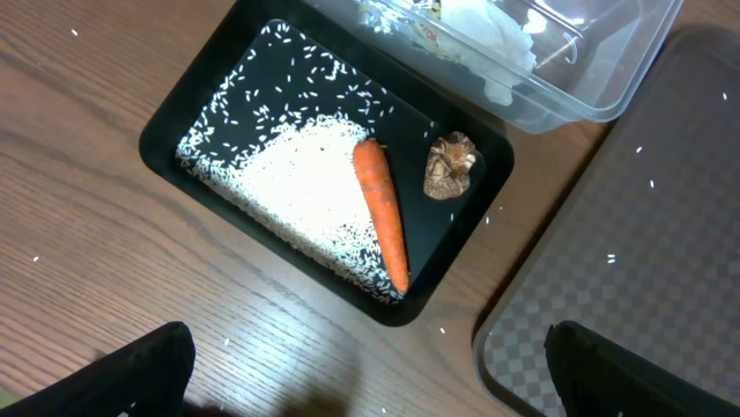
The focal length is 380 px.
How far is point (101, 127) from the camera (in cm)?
34.8
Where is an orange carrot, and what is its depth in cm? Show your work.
Pixel: (382, 214)
Edges: (364, 140), (404, 294)
Span in the image = √((404 - 364)² + (294 - 140)²) = 159 px
Physical span ≈ 14.0 cm
Distance = focal length · physical span / span in the image = 380 · 14.0 / 159 = 33.5 cm
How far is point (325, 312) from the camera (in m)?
0.345
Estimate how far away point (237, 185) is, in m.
0.345
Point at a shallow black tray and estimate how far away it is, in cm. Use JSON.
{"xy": [175, 133], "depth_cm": 33.7}
